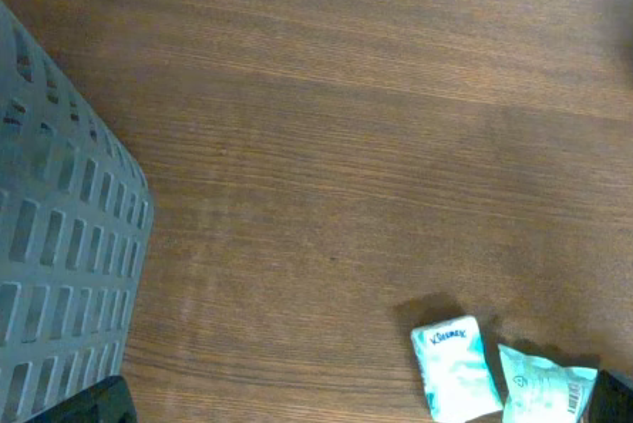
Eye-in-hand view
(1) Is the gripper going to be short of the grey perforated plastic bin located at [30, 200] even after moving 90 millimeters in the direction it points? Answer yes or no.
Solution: yes
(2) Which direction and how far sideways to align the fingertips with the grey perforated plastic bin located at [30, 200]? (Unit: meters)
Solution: The arm's lateral step to align the jaws with the grey perforated plastic bin located at [30, 200] is 0.156 meters left.
